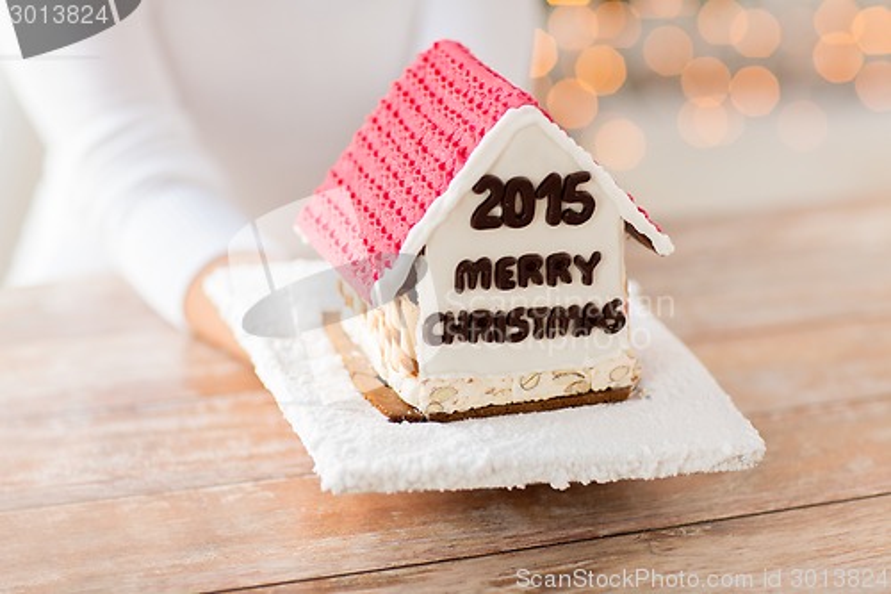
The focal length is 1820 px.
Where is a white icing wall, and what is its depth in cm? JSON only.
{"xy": [517, 243], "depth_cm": 93.5}
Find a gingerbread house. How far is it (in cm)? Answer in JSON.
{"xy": [480, 248], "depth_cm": 93.2}
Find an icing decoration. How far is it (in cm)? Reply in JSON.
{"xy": [523, 323], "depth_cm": 95.3}
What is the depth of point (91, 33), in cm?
122.1
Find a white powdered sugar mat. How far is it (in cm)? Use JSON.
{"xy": [489, 443], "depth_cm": 92.8}
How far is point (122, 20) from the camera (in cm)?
123.3
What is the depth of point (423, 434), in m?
0.93
